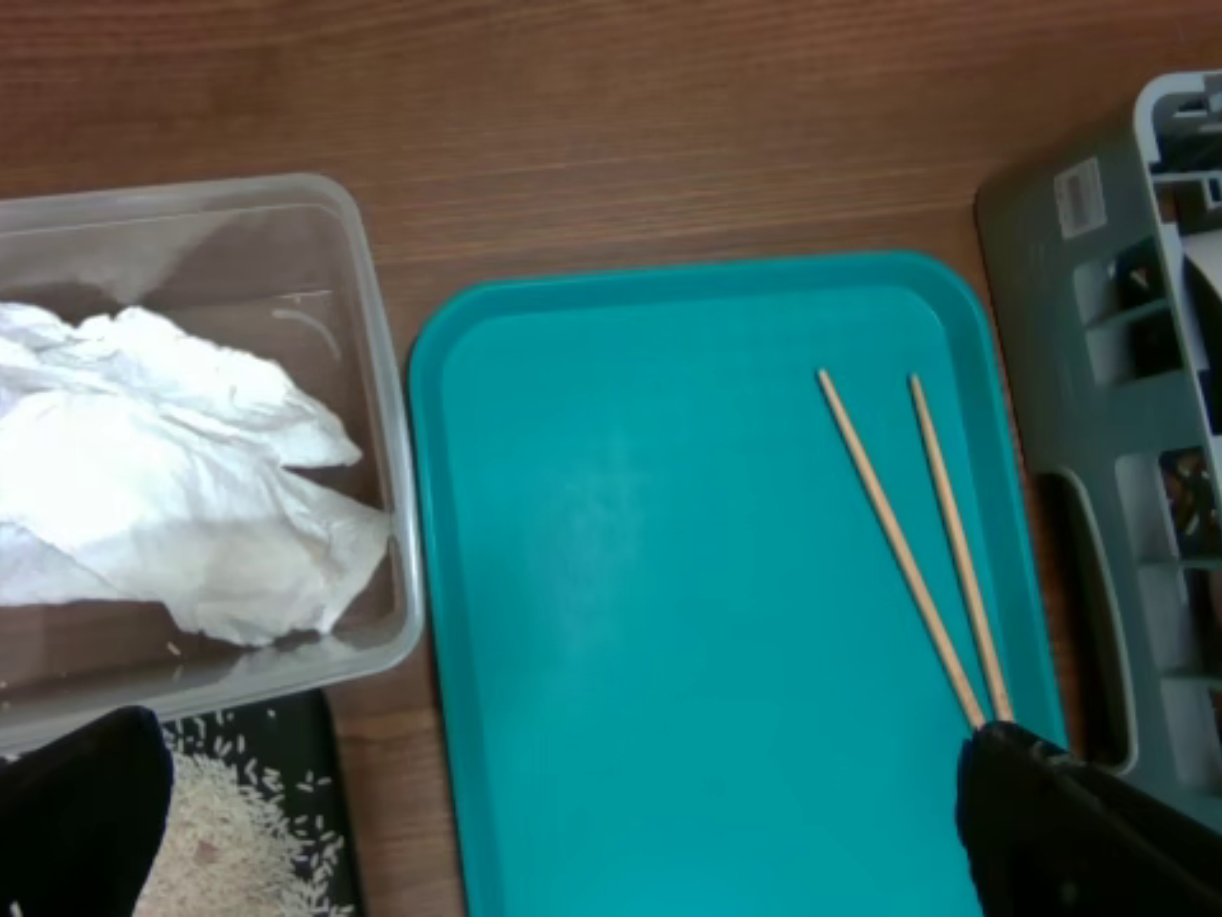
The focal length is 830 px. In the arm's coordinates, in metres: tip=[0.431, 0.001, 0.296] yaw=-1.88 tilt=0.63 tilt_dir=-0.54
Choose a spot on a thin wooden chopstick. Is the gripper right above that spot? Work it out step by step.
Thin wooden chopstick: at (838, 411)
Where the gripper would land: (458, 628)
Error right in the picture ≈ 0.193 m
Error up in the picture ≈ 0.111 m
Picture right, in the arm's axes = (cos(yaw), sin(yaw)) = (cos(-1.88), sin(-1.88)) = (-0.304, -0.953)
Picture up, in the arm's axes = (-sin(yaw), cos(yaw)) = (0.953, -0.304)
Move = error right × picture right + error up × picture up = 0.193 × (-0.304, -0.953) + 0.111 × (0.953, -0.304) = (0.047, -0.218) m
Target = tip + move = (0.431, 0.001) + (0.047, -0.218) = (0.478, -0.217) m
Length of the move = √(0.047² + (-0.218)²) = 0.223 m
Lined up (within 0.02 m)? 0.223 ≥ 0.02, so no
